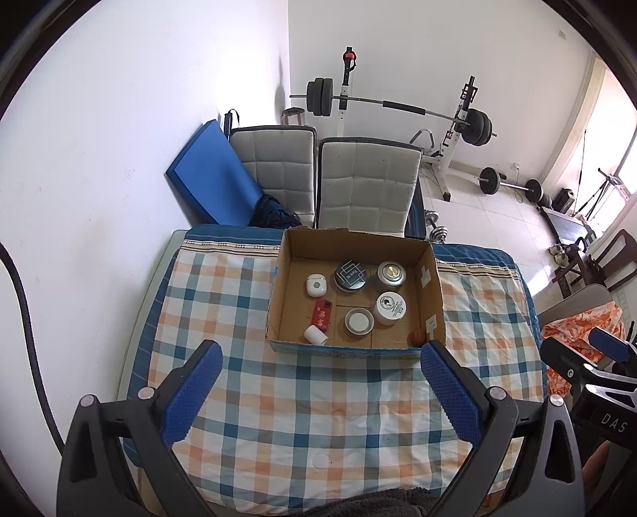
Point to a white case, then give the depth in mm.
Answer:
[316, 285], 555 mm

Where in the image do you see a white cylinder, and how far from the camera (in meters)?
(315, 335), 0.483 meters

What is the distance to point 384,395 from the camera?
447 mm

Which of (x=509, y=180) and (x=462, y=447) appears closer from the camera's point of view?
(x=462, y=447)

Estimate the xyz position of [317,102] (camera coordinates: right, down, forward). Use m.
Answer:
(-0.020, -1.195, 1.454)

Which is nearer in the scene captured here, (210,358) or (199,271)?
(210,358)

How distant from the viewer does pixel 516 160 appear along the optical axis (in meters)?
1.86

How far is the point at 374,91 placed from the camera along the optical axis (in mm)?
1638

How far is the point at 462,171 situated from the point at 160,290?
2.82 m

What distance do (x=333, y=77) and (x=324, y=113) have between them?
0.51m

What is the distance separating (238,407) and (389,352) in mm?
324

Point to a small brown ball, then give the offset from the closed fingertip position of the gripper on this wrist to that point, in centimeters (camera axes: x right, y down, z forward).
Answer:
[417,337], offset (21.9, 11.9, 37.5)

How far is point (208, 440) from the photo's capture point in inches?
14.82

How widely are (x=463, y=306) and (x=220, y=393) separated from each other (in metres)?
0.62

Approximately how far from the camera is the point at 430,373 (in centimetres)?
10.1

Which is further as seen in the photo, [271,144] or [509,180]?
[509,180]

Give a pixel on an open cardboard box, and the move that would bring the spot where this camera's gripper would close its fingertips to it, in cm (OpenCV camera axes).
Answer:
(432,274), offset (25.4, -2.3, 37.8)

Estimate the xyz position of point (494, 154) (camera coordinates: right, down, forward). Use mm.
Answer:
(1872, -1239, 1902)

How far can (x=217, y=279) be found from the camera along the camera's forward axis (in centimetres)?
58.0

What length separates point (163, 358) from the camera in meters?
0.46

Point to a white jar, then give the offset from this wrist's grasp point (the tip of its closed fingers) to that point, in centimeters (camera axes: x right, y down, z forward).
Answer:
[391, 307], offset (15.6, 4.8, 38.4)

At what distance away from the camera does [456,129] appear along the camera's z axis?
61.79 inches

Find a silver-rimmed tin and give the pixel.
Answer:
(359, 320)
